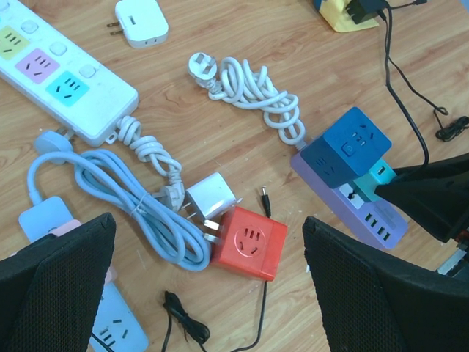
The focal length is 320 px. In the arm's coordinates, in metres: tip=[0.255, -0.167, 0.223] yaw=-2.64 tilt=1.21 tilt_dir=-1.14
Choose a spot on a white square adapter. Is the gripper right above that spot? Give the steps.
White square adapter: pixel (152, 33)
Going straight down, the gripper lands at: (174, 254)
Offset right in the picture ≈ -0.043 m
Offset up in the picture ≈ 0.276 m
Picture right, in the arm's axes = (cos(yaw), sin(yaw)) = (cos(-2.64), sin(-2.64)) = (-0.877, -0.481)
Picture up, in the arm's axes = (-sin(yaw), cos(yaw)) = (0.481, -0.877)
Move = offset right × picture right + offset up × picture up = -0.043 × (-0.877, -0.481) + 0.276 × (0.481, -0.877) = (0.170, -0.221) m
Goal = tip + move = (0.255, -0.167) + (0.170, -0.221) = (0.425, -0.388) m
Length of the move = √(0.170² + (-0.221)²) = 0.279 m
Lined up (within 0.02 m)? 0.279 ≥ 0.02, so no
